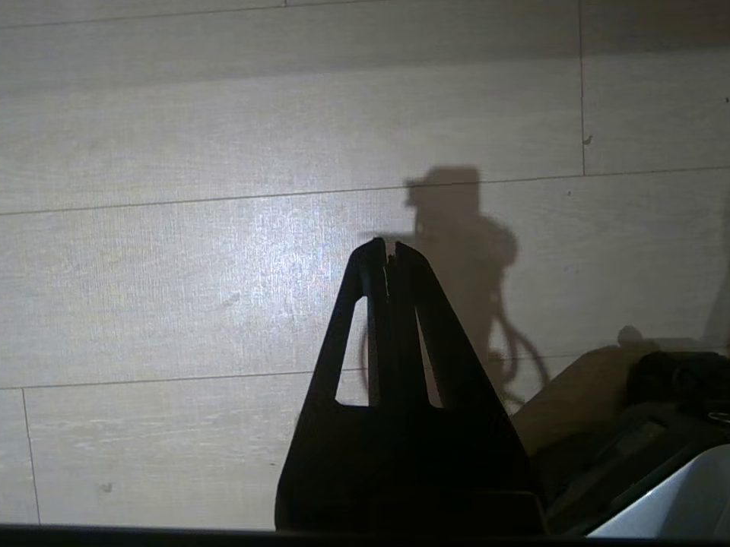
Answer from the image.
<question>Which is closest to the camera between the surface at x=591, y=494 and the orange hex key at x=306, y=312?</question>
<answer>Not in the image.</answer>
<question>what is distance of the surface at x=77, y=142 to the camera
Answer in cm. Number only.</question>
<answer>53.0</answer>
<question>Distance between the bare floor at x=122, y=267 and the surface at x=141, y=488 please
Answer in cm. Number only.</question>
<answer>26.1</answer>
<question>Need the farther of the surface at x=163, y=352 and the surface at x=680, y=471 from the camera.</question>
<answer>surface at x=163, y=352</answer>
